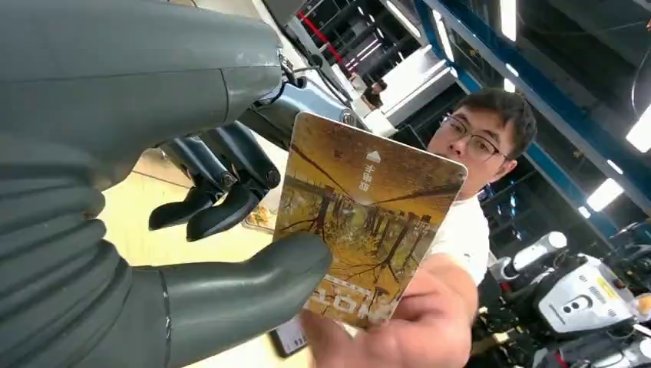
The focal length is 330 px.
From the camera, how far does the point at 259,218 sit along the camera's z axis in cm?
58.2

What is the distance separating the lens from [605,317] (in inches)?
56.40

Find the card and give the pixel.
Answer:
(369, 222)
